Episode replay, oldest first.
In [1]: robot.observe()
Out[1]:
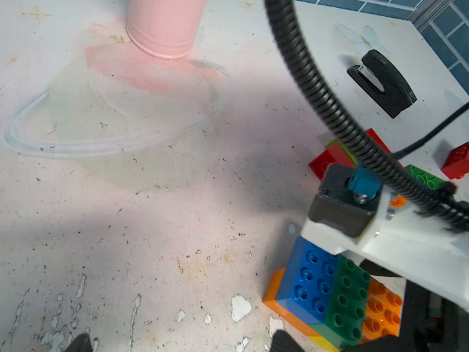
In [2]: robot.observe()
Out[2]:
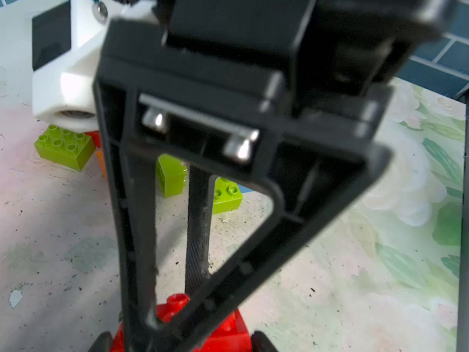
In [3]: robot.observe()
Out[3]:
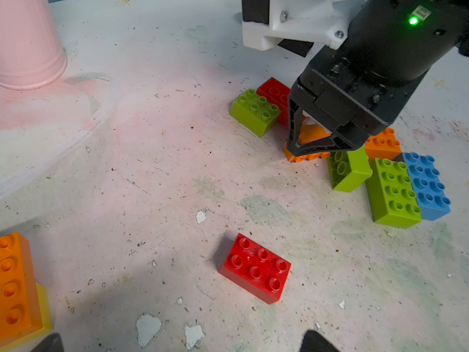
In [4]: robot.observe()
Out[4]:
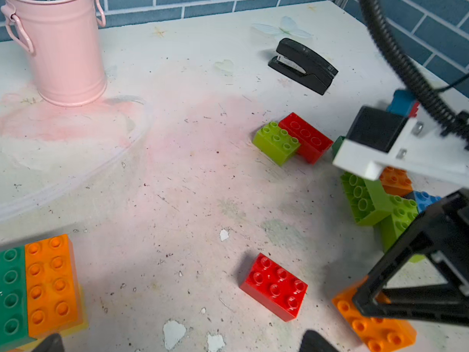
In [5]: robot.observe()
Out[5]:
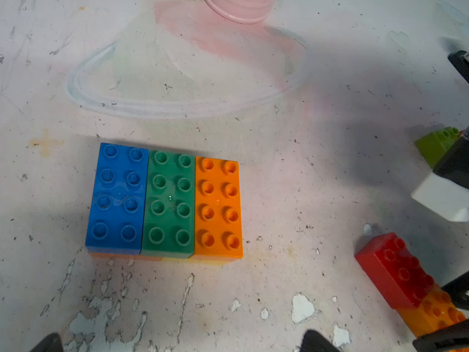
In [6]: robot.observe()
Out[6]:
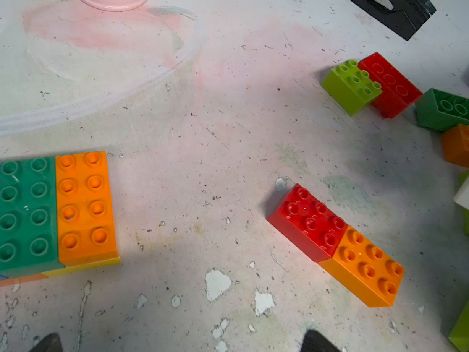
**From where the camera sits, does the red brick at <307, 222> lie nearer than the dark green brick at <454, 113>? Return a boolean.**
True

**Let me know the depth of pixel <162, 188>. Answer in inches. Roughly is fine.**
8 inches

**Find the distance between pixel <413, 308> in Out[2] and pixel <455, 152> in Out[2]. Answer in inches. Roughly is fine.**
9 inches

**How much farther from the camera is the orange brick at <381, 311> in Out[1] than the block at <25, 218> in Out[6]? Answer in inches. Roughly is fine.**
4 inches

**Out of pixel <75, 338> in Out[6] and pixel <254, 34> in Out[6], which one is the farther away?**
Pixel <254, 34> in Out[6]

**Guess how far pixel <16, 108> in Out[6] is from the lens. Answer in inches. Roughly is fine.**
7 inches

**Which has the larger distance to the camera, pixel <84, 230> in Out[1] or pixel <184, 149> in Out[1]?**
Pixel <184, 149> in Out[1]

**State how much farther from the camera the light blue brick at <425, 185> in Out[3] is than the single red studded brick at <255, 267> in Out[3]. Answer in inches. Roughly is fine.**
4 inches

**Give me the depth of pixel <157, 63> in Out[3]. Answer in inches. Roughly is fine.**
13 inches

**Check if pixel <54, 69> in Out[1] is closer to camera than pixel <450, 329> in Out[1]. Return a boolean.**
False

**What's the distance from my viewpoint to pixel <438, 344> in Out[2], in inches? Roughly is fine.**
9 inches

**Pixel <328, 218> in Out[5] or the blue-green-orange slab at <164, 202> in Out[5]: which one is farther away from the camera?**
Pixel <328, 218> in Out[5]

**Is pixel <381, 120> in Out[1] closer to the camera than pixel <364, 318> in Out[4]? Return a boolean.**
False

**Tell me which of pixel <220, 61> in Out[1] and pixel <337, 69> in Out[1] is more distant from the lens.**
Pixel <337, 69> in Out[1]

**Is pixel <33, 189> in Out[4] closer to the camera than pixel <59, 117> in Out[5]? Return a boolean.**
False

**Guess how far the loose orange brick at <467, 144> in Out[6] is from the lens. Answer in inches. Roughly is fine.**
12 inches

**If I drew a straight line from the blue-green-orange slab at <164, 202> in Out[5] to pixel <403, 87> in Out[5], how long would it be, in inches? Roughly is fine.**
14 inches

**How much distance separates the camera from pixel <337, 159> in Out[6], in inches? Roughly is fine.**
11 inches

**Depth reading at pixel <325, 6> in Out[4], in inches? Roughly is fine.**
26 inches

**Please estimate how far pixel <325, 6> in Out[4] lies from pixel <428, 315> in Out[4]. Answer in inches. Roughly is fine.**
26 inches

